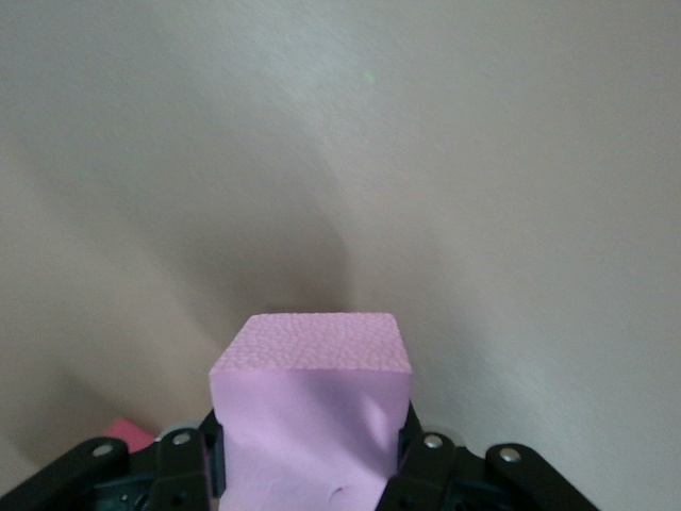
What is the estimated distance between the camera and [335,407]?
0.404 feet

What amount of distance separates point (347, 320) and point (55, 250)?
0.162 meters

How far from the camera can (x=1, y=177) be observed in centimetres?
20.8

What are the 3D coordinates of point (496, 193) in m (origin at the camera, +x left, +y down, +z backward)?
(-0.077, -0.034, -0.206)

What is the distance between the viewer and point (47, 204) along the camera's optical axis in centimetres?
21.0

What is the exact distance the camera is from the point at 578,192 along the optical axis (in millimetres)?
206

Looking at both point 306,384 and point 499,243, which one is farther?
point 499,243

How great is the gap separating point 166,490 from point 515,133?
0.660 ft

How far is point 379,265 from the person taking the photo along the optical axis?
21.3 cm

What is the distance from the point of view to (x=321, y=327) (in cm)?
15.8

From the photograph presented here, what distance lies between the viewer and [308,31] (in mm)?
195

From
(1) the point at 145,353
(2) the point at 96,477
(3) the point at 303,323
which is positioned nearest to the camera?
(2) the point at 96,477

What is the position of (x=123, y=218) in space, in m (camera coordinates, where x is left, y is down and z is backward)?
(0.113, -0.021, -0.211)

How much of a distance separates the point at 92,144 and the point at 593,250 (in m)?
0.260

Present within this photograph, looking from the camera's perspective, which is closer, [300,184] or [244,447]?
[244,447]

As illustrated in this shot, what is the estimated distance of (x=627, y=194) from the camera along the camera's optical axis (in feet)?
0.675

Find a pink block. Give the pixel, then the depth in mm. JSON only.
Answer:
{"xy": [312, 411], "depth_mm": 123}

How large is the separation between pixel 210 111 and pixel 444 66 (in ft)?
0.380
